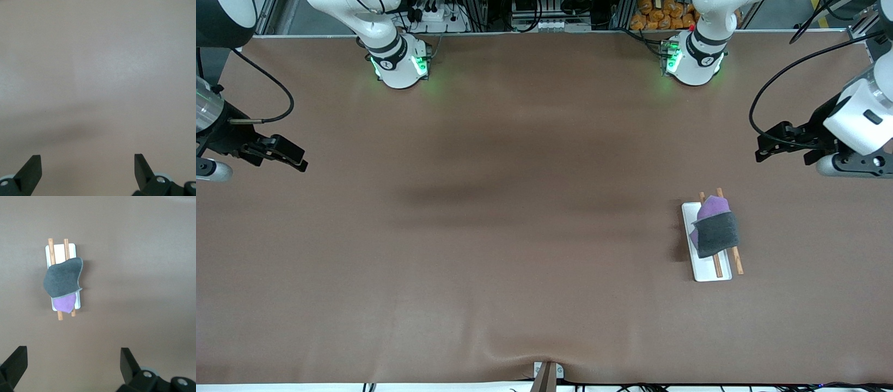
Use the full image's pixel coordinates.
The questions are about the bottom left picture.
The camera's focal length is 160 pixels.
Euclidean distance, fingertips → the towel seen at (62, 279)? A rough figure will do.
Approximately 32 centimetres.
